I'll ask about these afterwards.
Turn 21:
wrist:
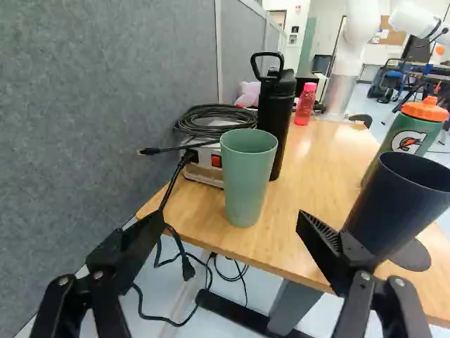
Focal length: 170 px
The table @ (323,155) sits 56.0 centimeters from the camera.
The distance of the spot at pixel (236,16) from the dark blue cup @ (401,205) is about 90.3 centimeters.
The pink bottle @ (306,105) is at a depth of 74.0 centimeters.
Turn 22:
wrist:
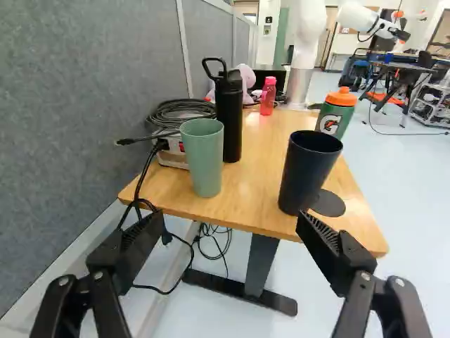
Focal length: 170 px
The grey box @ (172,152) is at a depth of 47.0 centimeters.
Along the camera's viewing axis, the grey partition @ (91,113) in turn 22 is 37.2 centimeters out.
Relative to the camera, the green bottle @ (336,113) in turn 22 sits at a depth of 40.8 centimeters.
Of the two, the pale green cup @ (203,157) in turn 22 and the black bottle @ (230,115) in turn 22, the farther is the black bottle.
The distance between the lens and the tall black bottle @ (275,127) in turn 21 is 35.9 centimeters.
